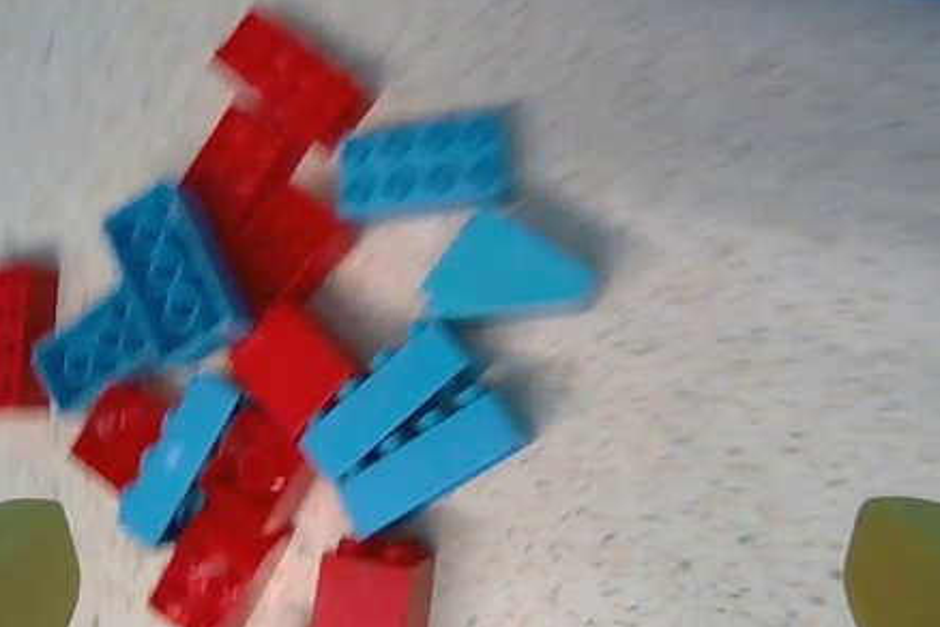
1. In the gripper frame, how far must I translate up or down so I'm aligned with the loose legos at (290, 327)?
down 9.2 centimeters
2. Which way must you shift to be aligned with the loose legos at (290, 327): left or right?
left
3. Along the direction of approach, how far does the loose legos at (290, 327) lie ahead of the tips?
approx. 18.5 centimeters
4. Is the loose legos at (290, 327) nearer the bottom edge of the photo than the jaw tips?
no
